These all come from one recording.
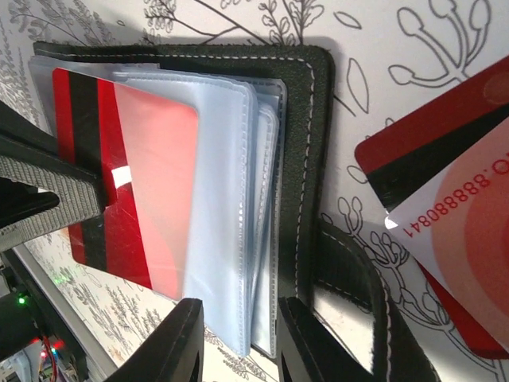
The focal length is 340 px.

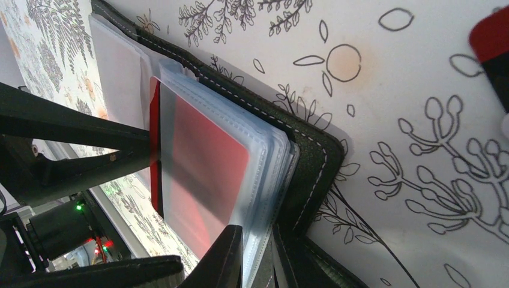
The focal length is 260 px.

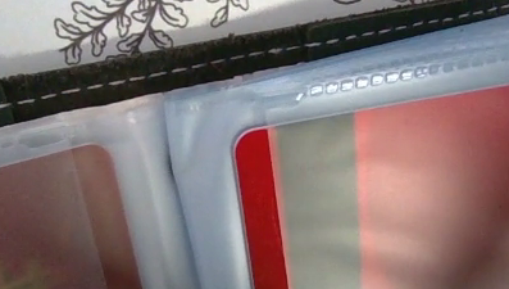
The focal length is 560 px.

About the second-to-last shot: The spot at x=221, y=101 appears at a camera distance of 0.087 m.
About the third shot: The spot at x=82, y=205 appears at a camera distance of 0.073 m.
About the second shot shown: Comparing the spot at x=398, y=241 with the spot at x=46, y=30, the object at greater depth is the spot at x=46, y=30.
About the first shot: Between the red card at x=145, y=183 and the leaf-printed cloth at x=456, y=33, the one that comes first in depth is the leaf-printed cloth.
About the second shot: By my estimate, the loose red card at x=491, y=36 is 0.044 m from the camera.
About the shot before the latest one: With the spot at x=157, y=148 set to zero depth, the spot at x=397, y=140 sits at -0.060 m.
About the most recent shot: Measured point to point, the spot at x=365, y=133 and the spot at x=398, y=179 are 0.010 m apart.
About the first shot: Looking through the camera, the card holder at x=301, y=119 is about 0.081 m away.
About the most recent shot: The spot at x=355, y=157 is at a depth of 0.081 m.
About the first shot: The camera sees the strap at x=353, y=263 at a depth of 0.087 m.
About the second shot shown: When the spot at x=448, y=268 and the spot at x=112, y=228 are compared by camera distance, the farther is the spot at x=112, y=228.
